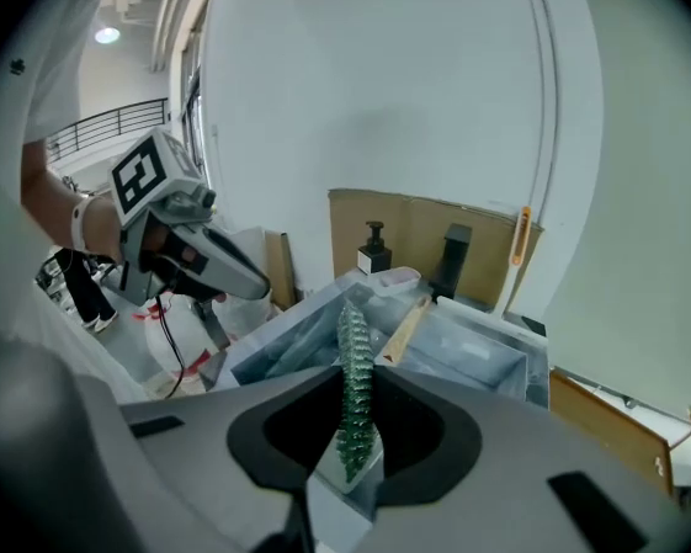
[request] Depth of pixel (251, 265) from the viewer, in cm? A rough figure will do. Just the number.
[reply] 19
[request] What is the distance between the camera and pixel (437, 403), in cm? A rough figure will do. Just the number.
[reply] 6
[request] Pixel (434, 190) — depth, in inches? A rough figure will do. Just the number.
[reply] 16
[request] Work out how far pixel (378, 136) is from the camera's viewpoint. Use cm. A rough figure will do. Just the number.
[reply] 43
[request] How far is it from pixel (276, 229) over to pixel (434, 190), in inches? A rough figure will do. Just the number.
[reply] 33
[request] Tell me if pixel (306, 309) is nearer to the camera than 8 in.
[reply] no
